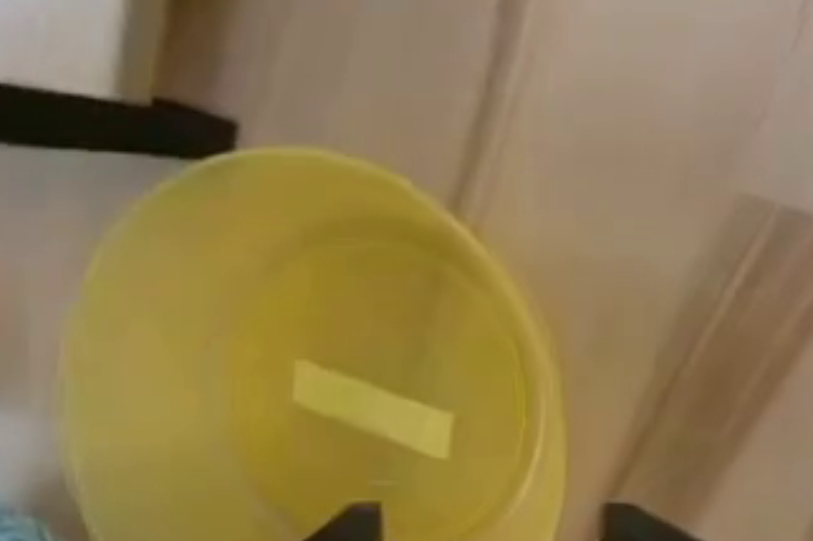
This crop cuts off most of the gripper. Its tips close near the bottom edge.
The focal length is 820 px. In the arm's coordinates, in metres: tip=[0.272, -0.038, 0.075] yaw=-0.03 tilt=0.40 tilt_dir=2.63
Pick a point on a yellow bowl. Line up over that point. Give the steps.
Yellow bowl: at (314, 413)
Where the gripper would land: (600, 413)
Gap right in the image ≈ -0.076 m
Gap up in the image ≈ -0.004 m
Image right, in the arm's axes = (cos(yaw), sin(yaw)) = (cos(-0.03), sin(-0.03)) = (1.000, -0.030)
Image up, in the arm's axes = (-sin(yaw), cos(yaw)) = (0.030, 1.000)
Move = gap right · image right + gap up · image up = -0.076 · (1.000, -0.030) + (-0.004) · (0.030, 1.000) = (-0.076, -0.002) m
New position = tip + move = (0.272, -0.038) + (-0.076, -0.002) = (0.196, -0.040) m
Distance to move = √((-0.076)² + (-0.002)²) = 0.076 m
Lined up to begin with (within 0.02 m)? 0.076 ≥ 0.02, so no
